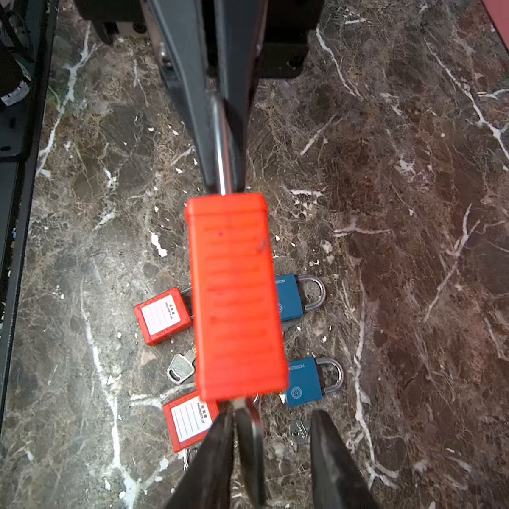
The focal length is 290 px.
**Question:** Left of the end effector or right of it, where's the red padlock near (163, 317)?
**Answer:** Left for the red padlock near (163, 317).

**Question:** Sideways distance, fingertips to the silver key near (180, 370)?
**Answer:** About 8.4 centimetres to the left.

**Question:** Relative to the hand, does the white label near (192, 416) fall on the left or right?
**Answer:** Should be left.

**Question:** What's the along-axis gap between the gripper tips and the white label near (192, 416)?
**Answer:** Roughly 10.9 centimetres ahead of the tips.

**Question:** Which way to the blue padlock near (305, 389) from the tool tip, left or right?
**Answer:** My answer: right.

**Question:** What's the forward offset of the silver key near (180, 370) from the fingertips along the tool axis?
**Answer:** Still 14.7 centimetres.

